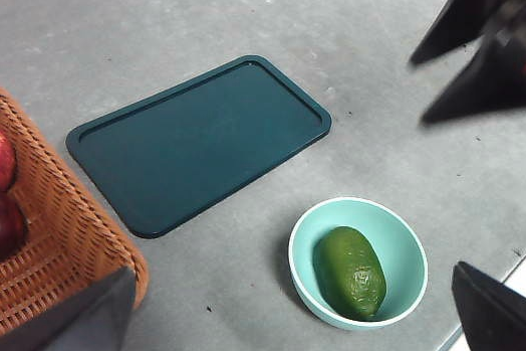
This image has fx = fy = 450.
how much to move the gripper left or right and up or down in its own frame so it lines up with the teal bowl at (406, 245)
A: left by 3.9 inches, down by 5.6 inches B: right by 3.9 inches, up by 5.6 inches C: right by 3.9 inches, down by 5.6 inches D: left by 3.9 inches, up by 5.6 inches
C
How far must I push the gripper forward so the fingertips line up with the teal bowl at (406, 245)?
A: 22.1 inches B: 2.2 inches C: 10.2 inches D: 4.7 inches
C
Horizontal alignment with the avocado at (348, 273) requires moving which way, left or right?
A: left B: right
B
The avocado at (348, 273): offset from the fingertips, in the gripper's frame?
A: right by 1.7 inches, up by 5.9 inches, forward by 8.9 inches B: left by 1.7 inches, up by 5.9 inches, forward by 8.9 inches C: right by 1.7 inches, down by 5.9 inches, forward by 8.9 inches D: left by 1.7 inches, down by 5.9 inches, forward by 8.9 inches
C
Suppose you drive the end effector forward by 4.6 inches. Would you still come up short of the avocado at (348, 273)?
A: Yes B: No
A
